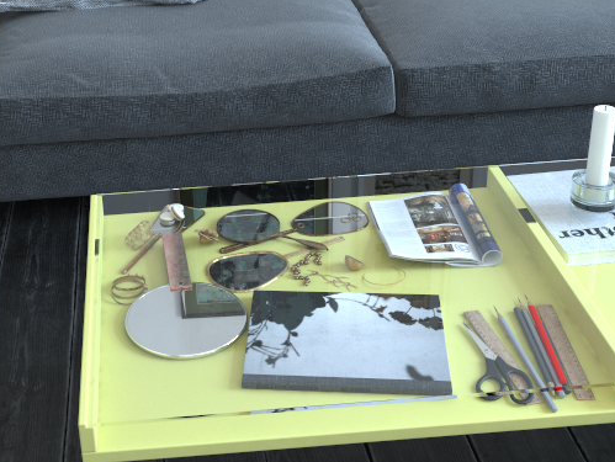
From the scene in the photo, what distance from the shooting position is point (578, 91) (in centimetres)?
251

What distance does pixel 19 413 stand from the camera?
1957mm

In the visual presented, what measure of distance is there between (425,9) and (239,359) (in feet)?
30.0

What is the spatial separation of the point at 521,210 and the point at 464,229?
2.14 ft

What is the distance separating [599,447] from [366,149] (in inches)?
35.9

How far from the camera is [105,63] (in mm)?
2435

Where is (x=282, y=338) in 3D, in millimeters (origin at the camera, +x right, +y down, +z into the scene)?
(-271, 1135, 11700)

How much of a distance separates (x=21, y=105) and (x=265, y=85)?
544 mm

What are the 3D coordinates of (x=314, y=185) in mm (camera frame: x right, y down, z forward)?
(84, -557, 13230)

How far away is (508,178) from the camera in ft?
40.5

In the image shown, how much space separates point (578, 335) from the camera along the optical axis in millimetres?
11366

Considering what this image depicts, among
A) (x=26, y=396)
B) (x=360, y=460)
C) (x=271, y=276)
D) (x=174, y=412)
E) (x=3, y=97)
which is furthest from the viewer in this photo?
(x=271, y=276)

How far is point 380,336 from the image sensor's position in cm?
1167

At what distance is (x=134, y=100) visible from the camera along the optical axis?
2376mm

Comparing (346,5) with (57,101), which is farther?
(346,5)

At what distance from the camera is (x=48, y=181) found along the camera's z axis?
247cm

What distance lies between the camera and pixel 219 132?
2476 millimetres

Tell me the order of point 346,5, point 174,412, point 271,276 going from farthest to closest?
point 271,276 > point 174,412 > point 346,5

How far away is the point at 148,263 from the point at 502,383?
13.0 feet

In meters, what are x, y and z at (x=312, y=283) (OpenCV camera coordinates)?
(0.05, 0.57, 12.03)

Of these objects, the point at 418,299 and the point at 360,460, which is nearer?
the point at 360,460

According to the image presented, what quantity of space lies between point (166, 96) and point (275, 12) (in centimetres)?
46

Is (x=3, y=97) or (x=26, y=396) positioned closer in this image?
(x=26, y=396)
